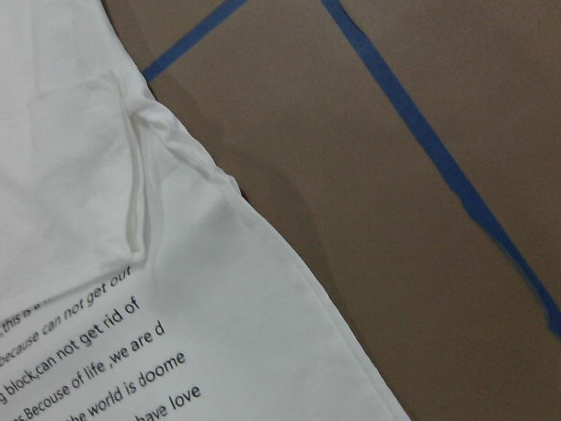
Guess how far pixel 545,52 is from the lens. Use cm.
21.2

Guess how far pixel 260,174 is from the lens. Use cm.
26.1

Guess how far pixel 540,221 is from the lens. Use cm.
20.9

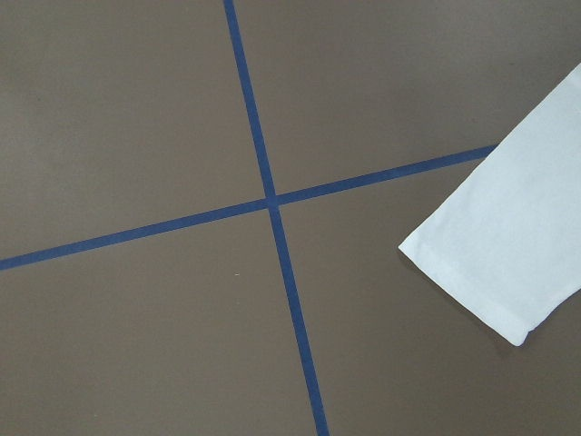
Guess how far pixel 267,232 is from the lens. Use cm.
39.5

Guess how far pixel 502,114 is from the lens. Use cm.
40.2

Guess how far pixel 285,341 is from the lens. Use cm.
37.7

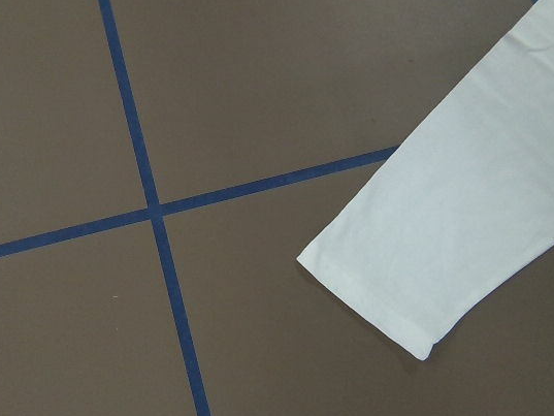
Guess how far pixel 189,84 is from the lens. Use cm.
42.6

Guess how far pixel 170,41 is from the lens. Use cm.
43.3

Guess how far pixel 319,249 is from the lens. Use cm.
40.1

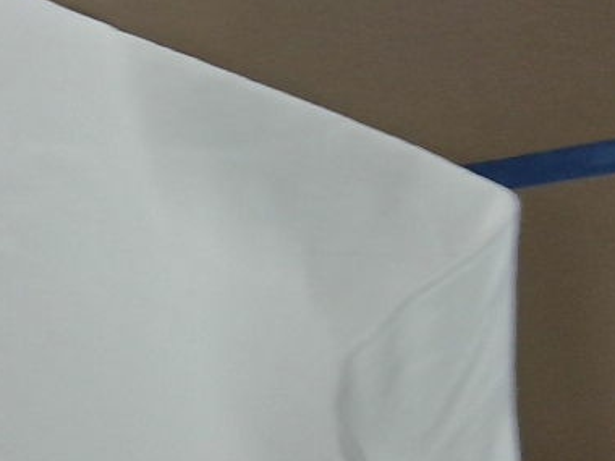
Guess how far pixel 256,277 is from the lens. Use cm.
24.9

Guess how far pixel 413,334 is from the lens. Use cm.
23.3

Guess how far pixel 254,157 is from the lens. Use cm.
24.3

